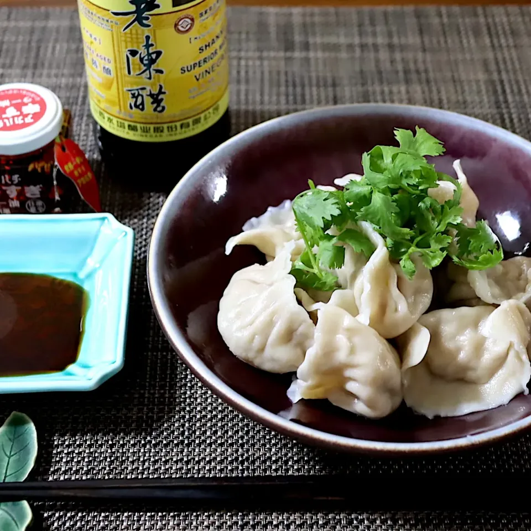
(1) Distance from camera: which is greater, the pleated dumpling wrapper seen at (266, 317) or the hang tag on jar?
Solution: hang tag on jar
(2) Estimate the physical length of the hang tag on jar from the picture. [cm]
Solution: 4.5
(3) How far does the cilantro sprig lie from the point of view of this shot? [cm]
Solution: 44.2
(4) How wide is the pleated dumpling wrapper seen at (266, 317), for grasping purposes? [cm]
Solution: 4.9
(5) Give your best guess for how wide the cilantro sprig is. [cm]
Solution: 8.2
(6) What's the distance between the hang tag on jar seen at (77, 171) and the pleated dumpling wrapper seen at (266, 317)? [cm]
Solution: 14.8
